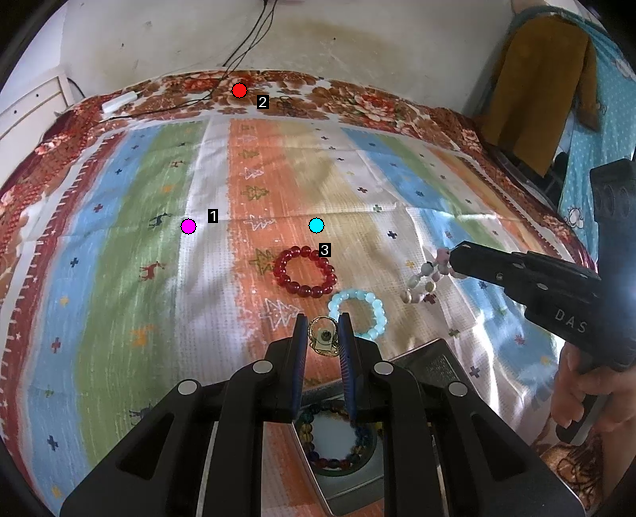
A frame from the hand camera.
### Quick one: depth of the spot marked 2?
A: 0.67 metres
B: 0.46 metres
A

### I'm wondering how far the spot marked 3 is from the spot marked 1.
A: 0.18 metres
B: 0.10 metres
A

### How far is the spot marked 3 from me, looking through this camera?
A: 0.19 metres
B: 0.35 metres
B

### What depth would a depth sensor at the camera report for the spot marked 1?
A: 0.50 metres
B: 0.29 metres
B

